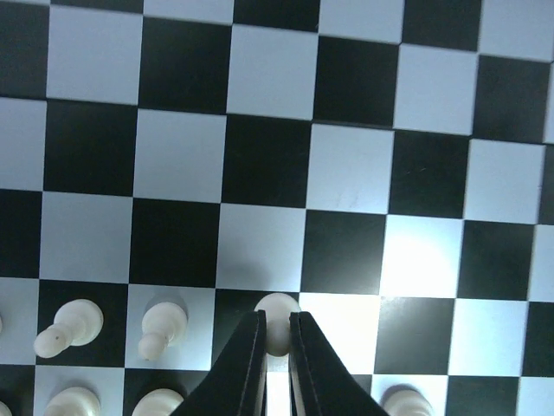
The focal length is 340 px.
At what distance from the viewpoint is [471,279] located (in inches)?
5.27

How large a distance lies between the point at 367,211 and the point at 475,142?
51mm

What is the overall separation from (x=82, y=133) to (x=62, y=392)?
93 millimetres

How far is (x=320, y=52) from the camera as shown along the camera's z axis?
124mm

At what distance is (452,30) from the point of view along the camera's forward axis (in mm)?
128

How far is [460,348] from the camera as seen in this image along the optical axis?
13.5 cm

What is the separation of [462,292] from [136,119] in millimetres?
141

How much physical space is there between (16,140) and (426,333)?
6.63 inches

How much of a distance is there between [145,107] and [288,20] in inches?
2.39

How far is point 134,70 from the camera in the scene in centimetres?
11.9

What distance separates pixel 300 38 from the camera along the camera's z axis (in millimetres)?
124

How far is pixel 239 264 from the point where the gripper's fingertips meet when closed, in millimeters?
37

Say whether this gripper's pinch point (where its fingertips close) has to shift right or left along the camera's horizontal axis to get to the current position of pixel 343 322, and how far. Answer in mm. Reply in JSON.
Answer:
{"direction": "right", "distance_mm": 25}

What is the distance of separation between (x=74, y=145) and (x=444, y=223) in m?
0.141

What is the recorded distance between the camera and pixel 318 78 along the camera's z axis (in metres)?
0.125

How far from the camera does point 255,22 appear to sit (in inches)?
4.80

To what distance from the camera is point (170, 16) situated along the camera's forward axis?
0.392ft

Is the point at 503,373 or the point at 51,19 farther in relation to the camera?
the point at 503,373

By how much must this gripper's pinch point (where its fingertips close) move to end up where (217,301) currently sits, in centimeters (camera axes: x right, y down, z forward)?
(-2.2, -0.1, 3.1)

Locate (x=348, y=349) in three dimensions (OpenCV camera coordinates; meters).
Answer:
(0.029, 0.054, 0.131)

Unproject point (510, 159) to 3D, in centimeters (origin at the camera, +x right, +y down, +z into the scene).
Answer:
(9.4, -2.0, 13.3)

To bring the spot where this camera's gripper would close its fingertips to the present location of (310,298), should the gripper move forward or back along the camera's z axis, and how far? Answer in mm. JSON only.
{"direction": "forward", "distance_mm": 33}

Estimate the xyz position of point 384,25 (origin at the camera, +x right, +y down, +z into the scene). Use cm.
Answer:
(4.1, -6.9, 12.6)
